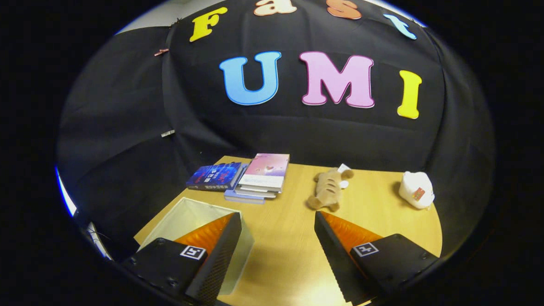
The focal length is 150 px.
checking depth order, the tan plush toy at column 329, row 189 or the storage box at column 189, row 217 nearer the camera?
the storage box
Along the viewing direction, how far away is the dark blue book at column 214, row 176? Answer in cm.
63.9 centimeters
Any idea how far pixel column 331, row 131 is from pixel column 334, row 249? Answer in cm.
70.2 centimeters
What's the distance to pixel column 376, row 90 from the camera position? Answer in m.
0.526 meters
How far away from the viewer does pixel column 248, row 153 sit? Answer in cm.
94.4 centimeters
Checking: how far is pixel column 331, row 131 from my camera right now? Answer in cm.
70.2 centimeters
